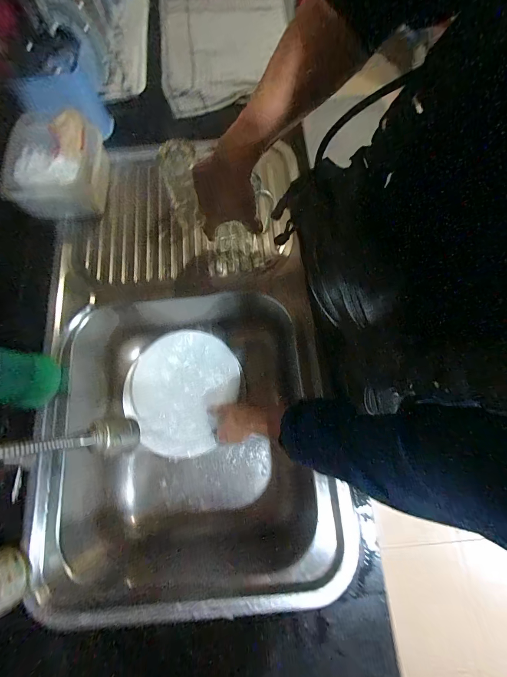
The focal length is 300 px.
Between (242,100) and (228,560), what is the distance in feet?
3.018

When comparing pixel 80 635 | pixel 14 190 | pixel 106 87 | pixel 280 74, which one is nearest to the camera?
pixel 280 74

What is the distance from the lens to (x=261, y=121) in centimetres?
34.2

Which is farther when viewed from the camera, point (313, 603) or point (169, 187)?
point (169, 187)

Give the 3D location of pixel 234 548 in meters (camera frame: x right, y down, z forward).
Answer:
(-0.030, 0.333, 0.482)

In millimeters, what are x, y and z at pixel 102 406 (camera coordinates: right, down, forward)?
(-327, 147, 655)

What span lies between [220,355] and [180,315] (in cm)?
12.7

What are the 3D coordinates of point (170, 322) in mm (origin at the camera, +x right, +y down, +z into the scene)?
(-188, -37, 687)

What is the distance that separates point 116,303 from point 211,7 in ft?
2.725

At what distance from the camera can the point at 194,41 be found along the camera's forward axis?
737mm

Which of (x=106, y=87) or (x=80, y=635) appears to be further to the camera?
(x=106, y=87)

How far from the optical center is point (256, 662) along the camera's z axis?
0.375 meters

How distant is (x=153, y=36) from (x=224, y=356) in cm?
83.5

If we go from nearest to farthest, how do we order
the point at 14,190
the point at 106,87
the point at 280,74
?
the point at 280,74 → the point at 14,190 → the point at 106,87

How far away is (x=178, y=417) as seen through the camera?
2.112 ft

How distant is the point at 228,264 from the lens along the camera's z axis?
58.4 cm

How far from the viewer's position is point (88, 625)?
40.8cm

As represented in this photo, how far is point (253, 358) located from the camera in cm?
68.5

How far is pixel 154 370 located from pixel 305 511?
41.8 cm

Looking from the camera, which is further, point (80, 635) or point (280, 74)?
point (80, 635)

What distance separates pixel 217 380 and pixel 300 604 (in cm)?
39.9

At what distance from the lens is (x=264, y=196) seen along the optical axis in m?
0.486

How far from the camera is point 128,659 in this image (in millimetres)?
379
